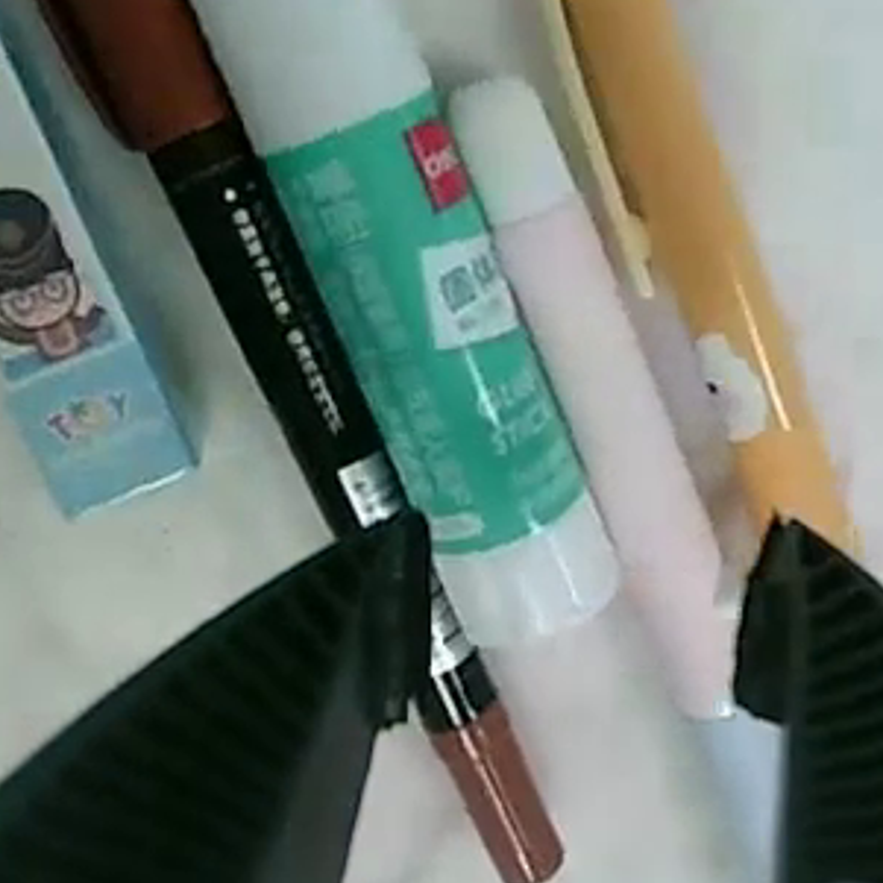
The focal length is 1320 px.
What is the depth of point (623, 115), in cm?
15.3
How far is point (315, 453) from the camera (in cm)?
15.3
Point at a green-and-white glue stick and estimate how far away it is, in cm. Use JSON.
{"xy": [391, 265], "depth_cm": 14.4}
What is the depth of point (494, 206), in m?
0.154
